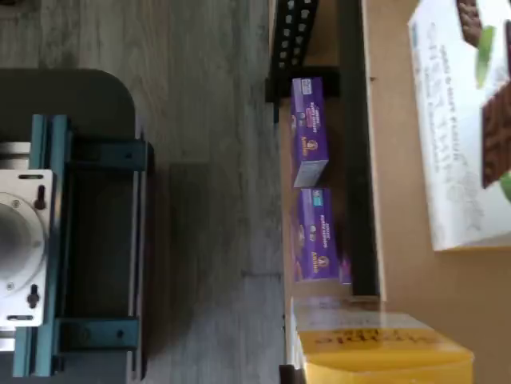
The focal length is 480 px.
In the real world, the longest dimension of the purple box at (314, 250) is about 0.136 m.
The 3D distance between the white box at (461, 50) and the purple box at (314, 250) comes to 0.514 m.
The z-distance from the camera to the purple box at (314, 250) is 0.718 m.
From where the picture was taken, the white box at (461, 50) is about 0.225 m away.
